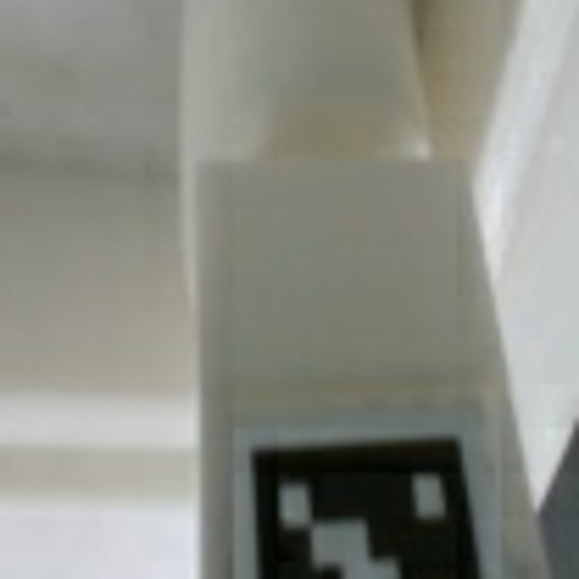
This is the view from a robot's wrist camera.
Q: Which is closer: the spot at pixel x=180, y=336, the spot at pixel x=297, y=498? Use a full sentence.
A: Checking the spot at pixel x=180, y=336 against the spot at pixel x=297, y=498, the one with less depth is the spot at pixel x=297, y=498.
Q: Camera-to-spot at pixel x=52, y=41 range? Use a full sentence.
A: Judging by eye, the spot at pixel x=52, y=41 is 13 cm from the camera.
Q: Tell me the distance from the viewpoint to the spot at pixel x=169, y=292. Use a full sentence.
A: Measured from the camera, the spot at pixel x=169, y=292 is 13 cm away.
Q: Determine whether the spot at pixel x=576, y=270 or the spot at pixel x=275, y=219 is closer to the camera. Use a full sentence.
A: Depth-wise, of the spot at pixel x=576, y=270 and the spot at pixel x=275, y=219, the nearer is the spot at pixel x=275, y=219.
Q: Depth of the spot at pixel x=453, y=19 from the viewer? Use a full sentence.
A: The spot at pixel x=453, y=19 sits 12 cm from the camera.
